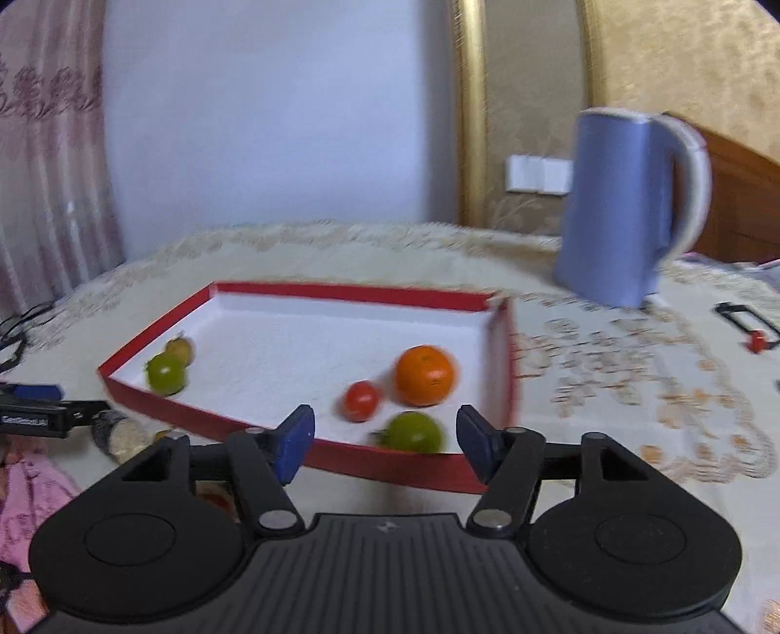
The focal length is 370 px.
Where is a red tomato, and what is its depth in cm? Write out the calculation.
Location: (361, 401)
Opposite edges: (348, 420), (372, 382)
Apparent size = sqrt((372 - 348)^2 + (420 - 382)^2) = 45 px
Real size: about 3.0 cm
Distance from the camera = focal length * real size / apparent size = 370 * 3.0 / 45 = 24.7 cm
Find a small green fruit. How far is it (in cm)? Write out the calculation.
Location: (415, 432)
Opposite edges: (382, 429), (445, 434)
Apparent size = sqrt((445 - 382)^2 + (434 - 429)^2) = 63 px
Real size: about 3.6 cm
Distance from the camera = focal length * real size / apparent size = 370 * 3.6 / 63 = 21.1 cm
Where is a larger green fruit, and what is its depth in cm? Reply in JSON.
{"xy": [166, 373], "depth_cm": 25.1}
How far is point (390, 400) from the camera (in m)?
0.261
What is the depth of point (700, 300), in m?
0.388
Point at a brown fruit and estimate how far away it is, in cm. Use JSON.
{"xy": [179, 349], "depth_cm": 28.8}
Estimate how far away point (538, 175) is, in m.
0.827
